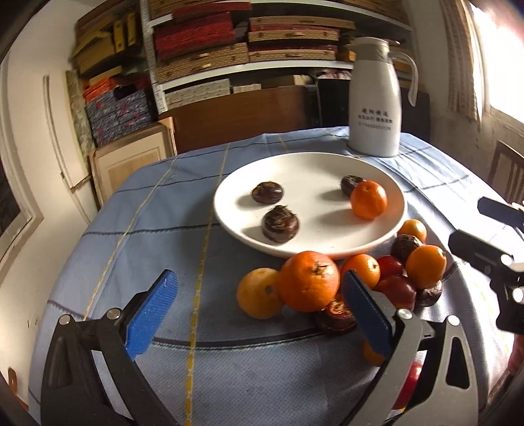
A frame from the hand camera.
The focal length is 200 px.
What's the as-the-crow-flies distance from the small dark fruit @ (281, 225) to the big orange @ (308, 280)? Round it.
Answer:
0.09 metres
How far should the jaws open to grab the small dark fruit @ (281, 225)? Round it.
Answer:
0.04 metres
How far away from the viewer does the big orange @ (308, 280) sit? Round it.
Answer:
0.12 metres
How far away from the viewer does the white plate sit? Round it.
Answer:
0.33 metres
